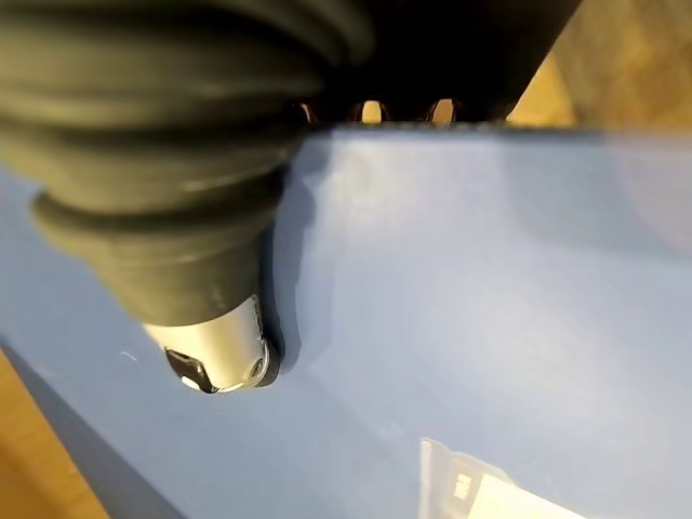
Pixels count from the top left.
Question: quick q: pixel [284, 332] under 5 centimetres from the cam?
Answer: no

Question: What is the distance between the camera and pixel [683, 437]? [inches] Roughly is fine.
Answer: 3 inches, roughly.

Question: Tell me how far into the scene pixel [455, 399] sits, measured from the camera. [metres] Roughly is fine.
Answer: It's about 0.08 metres away.

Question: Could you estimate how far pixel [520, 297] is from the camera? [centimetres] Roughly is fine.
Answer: Looks like 7 centimetres.

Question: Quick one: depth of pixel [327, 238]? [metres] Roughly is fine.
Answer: Its depth is about 0.08 metres.

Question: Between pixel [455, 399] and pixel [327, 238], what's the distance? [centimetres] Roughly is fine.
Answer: I'd say 5 centimetres.

